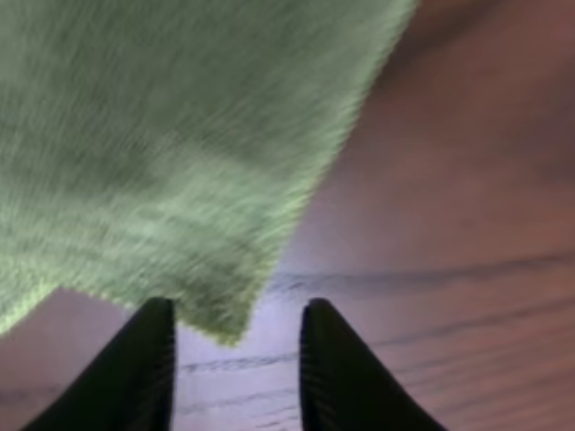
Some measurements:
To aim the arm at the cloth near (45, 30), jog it 39mm to the left and 42mm up.
